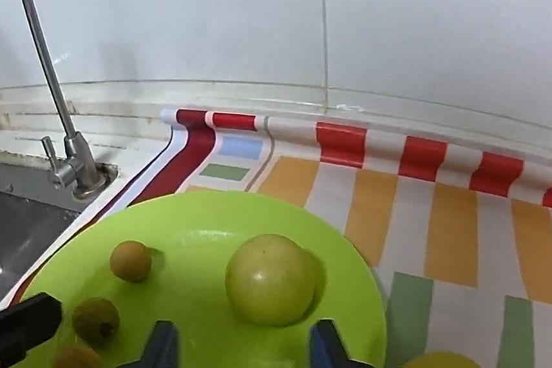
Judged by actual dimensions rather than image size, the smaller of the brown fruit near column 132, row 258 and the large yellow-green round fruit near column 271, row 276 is the brown fruit.
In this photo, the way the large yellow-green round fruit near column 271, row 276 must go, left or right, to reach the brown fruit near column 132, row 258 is left.
